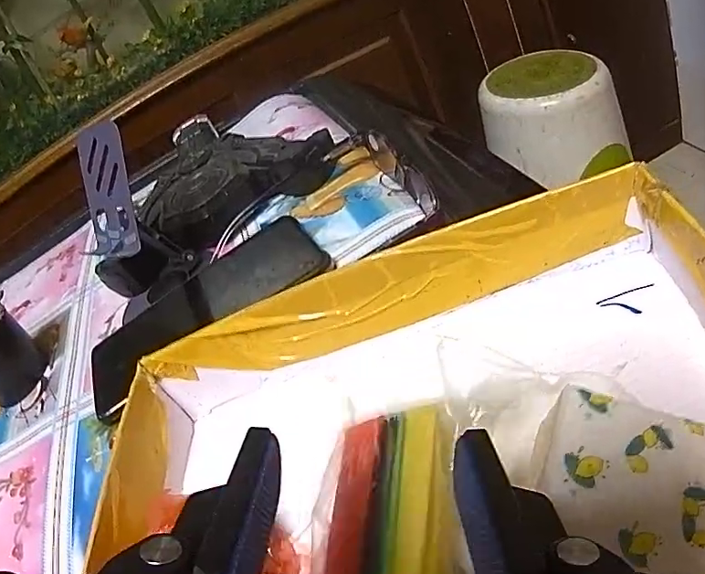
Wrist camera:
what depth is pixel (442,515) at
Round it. Pixel (442,515) sits about 5 inches away.
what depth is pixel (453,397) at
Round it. Pixel (453,397) sits about 7 inches away.
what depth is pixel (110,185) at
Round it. Pixel (110,185) sits about 13 inches away.
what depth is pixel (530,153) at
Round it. Pixel (530,153) sits about 40 inches away.
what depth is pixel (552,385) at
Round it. Pixel (552,385) sits about 7 inches away.
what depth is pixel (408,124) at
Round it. Pixel (408,124) sits about 16 inches away.
